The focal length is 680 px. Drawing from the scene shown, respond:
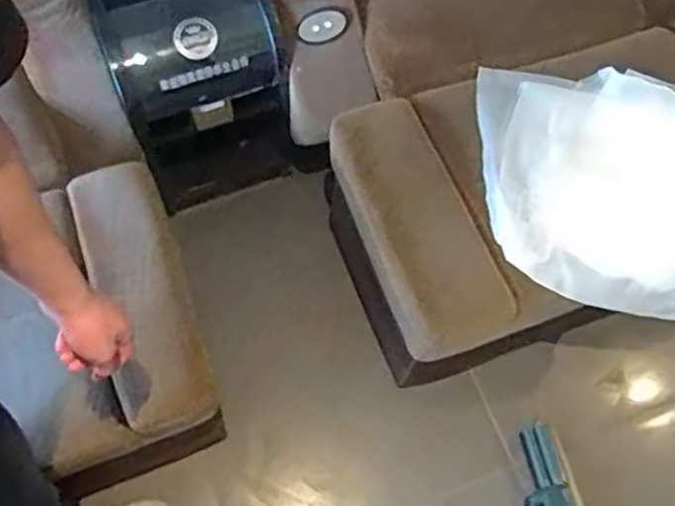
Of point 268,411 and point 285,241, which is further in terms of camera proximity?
point 285,241

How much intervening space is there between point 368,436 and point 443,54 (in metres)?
0.806

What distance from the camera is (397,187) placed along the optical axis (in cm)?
122.2

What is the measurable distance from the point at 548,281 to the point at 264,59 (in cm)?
65.9

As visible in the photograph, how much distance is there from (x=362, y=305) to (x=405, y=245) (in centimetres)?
42.7

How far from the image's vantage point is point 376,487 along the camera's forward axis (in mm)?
1423

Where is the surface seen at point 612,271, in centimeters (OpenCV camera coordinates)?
(45.5, 2.8, 114.7)

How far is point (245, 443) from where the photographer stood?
1443 millimetres

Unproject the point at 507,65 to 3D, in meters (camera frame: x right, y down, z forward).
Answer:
(0.339, -0.376, 1.342)

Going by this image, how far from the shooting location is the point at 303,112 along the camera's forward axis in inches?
52.70

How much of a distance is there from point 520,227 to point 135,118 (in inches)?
28.19

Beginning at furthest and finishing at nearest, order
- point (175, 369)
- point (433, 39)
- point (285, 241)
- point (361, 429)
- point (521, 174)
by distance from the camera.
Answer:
point (285, 241), point (361, 429), point (433, 39), point (521, 174), point (175, 369)

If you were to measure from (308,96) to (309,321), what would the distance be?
54.1 cm

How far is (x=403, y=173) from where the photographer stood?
1226 millimetres

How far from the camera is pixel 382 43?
4.291 ft

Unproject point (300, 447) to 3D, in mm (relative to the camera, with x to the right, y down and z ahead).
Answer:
(-78, 399, 1461)

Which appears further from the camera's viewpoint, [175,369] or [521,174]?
[521,174]

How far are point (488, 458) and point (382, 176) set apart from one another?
0.637 meters

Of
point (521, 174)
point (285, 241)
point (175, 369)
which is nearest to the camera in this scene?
point (175, 369)

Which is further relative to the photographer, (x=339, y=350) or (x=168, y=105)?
(x=339, y=350)

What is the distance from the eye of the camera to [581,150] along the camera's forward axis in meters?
1.201

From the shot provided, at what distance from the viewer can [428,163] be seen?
1217 mm

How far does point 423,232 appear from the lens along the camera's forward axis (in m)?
1.195
